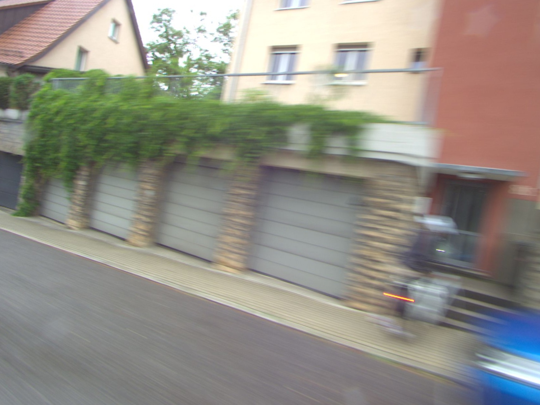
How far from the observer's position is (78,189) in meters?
9.87

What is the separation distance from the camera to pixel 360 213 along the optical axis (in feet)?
19.9

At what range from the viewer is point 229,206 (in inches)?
279

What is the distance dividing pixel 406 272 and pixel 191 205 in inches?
207

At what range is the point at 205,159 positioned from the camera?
7896 millimetres

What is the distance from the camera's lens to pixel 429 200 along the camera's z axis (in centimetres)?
881

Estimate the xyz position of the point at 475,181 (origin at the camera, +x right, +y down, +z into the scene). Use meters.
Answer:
(5.17, -0.51, 8.50)

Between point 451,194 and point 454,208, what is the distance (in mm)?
381

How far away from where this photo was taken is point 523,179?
798cm

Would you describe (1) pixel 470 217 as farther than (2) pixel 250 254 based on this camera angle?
Yes

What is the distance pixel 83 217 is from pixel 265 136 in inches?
261

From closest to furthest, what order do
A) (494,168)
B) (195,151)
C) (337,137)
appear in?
(337,137), (195,151), (494,168)

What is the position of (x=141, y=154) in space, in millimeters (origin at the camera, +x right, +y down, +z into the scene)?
(-3466, -1241, 8924)

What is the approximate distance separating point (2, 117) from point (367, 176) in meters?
13.9

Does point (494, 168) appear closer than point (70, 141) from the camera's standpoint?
Yes

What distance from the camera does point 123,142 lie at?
8.47m

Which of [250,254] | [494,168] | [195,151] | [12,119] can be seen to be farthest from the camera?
[12,119]

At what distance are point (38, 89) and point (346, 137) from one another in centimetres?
1164

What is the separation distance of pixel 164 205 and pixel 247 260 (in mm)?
2865

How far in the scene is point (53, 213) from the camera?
11.0 metres

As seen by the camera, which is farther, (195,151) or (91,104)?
(91,104)

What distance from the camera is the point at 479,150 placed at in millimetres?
8441

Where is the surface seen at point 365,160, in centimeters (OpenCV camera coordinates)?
(165, -70, 580)
